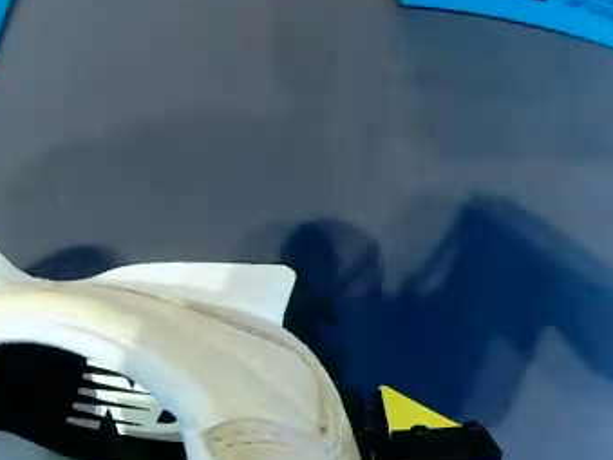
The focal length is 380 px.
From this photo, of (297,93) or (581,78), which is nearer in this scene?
(297,93)

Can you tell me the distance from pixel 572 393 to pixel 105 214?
421mm

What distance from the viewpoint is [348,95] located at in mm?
274

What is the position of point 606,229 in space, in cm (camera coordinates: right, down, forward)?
(28.1, -0.5, 27.7)

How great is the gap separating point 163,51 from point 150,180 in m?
0.108

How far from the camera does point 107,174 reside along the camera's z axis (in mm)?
258

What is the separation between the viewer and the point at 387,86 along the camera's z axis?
27.6cm

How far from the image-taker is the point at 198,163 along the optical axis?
26.3 centimetres

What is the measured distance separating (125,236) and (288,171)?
0.127m

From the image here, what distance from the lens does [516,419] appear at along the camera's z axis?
256 millimetres

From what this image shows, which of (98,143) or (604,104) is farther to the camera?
(604,104)

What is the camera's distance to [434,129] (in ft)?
0.902

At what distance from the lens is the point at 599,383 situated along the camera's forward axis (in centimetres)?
26.3

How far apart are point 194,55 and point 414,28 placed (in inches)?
7.21

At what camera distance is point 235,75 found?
27.1 cm

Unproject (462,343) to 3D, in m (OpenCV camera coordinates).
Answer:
(0.116, 0.085, 0.261)
